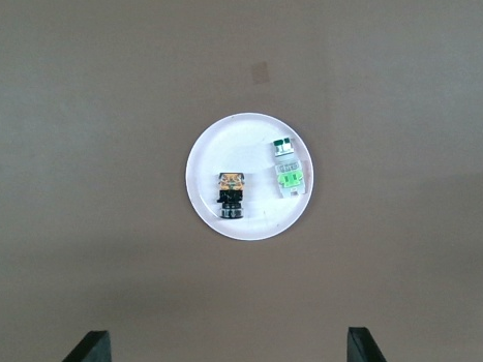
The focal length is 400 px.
Q: In the frame, are the gripper jaws left or right of the green component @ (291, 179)?
A: Left.
Q: Should the gripper go up or down in the frame to approach the green component?
A: Up.
Q: Would the fingertips undershoot the level of the green component were the gripper moved 70 cm forward along its axis?
A: No.
Q: camera frame: the location of the plate @ (236, 145) relative to the green component @ (291, 179), as left/right, up/down, forward/back distances?
A: 7.8 cm left, 5.1 cm up, 2.6 cm forward.
